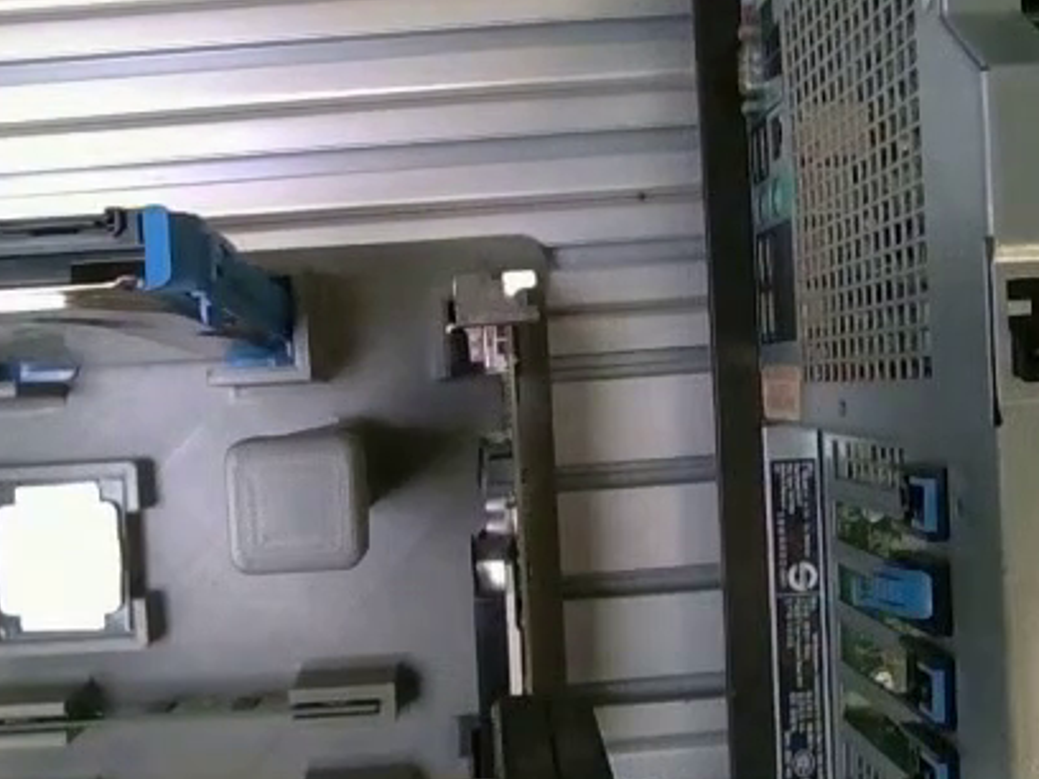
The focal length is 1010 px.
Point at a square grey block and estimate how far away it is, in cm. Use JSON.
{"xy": [299, 490], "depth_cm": 21.4}
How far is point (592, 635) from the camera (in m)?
0.361
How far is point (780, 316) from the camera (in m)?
0.320
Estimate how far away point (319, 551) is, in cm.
21.5
